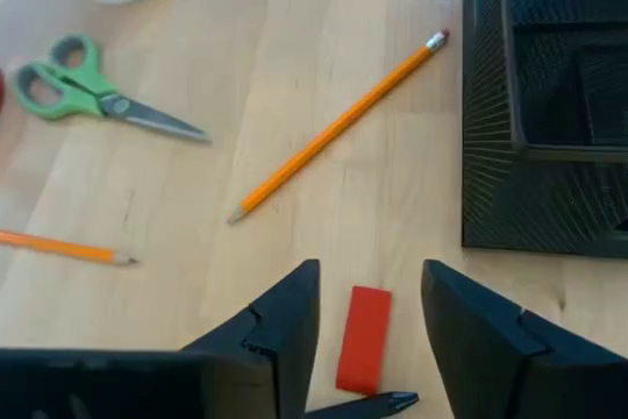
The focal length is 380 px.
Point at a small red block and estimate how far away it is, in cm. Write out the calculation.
Location: (364, 341)
Endpoints: (355, 392), (373, 288)
Apparent span = √((373 - 355)² + (392 - 288)²) = 106 px
True span ≈ 5.0 cm
Distance from the camera = focal length · true span / apparent span = 380 · 5.0 / 106 = 17.9 cm
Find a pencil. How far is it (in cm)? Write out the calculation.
Location: (294, 163)
Endpoints: (228, 221), (448, 32)
Apparent span = √((448 - 228)² + (221 - 32)²) = 290 px
True span ≈ 19.2 cm
Distance from the camera = focal length · true span / apparent span = 380 · 19.2 / 290 = 25.2 cm
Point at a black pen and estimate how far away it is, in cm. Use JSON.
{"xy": [400, 399], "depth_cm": 17.6}
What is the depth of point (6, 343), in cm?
22.3
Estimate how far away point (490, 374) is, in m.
0.064
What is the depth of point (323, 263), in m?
0.211
